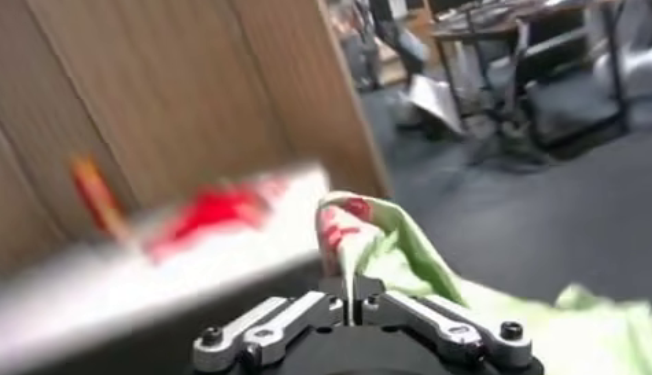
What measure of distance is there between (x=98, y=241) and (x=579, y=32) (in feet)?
12.633

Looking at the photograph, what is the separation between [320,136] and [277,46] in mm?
261

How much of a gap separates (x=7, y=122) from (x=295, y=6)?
111.6 centimetres

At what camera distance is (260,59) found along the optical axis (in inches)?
52.50

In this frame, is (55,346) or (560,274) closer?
(560,274)

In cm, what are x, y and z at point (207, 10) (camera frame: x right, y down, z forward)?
(-33.9, -50.8, 128.2)

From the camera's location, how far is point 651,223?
0.447 m

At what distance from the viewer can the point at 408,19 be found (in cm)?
288.7

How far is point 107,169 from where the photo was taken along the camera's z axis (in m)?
1.319

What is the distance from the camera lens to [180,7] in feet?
4.126

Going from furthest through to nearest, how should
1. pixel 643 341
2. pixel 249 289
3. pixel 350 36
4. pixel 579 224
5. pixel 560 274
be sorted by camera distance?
pixel 350 36 → pixel 249 289 → pixel 579 224 → pixel 560 274 → pixel 643 341

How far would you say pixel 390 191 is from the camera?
1.092m

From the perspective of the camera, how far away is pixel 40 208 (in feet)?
5.156

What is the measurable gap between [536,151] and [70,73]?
7.075 ft

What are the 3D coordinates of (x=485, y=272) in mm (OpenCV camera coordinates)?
(168, 89, 476)

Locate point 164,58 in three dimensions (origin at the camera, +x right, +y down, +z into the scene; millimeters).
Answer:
(-462, -369, 1280)

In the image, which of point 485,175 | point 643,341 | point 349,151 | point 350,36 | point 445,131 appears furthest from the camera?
point 350,36

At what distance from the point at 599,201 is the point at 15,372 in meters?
0.836

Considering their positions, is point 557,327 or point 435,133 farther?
point 435,133

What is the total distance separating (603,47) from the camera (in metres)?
3.495

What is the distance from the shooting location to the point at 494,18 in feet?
8.104

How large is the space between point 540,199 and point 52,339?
767 millimetres
